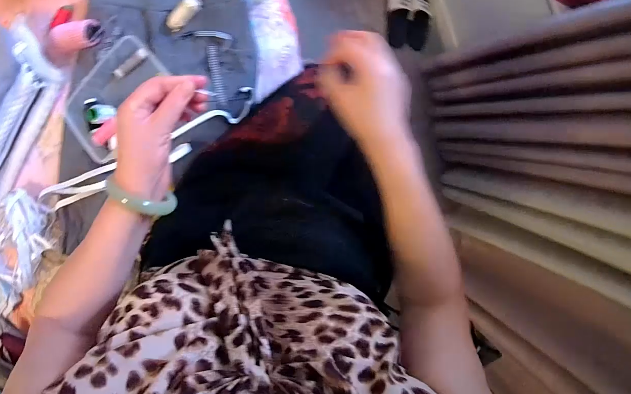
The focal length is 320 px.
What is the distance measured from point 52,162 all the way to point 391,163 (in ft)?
1.778

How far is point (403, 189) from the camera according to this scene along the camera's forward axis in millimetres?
334

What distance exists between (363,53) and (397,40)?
926mm

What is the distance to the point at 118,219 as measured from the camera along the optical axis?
251mm

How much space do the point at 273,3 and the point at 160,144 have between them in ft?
1.176

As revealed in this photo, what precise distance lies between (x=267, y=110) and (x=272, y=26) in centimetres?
14.8

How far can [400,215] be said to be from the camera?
34.0cm

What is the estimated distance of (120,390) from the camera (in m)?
0.158

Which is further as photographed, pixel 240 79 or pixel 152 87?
pixel 240 79

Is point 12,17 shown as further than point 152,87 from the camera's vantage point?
Yes

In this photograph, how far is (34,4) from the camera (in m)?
0.329

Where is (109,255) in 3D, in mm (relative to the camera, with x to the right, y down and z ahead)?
(-194, 64, 253)

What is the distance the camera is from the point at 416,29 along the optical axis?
1.042 m

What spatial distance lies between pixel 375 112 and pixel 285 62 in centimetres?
25.0

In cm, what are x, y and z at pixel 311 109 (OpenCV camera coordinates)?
(-0.4, -12.3, 43.4)

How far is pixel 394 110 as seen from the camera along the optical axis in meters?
0.320

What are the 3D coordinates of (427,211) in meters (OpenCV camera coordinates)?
(0.127, 0.019, 0.339)

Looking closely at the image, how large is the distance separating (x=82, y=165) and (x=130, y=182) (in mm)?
239

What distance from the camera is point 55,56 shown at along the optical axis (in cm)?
35.5

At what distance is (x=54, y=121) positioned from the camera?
0.387 m
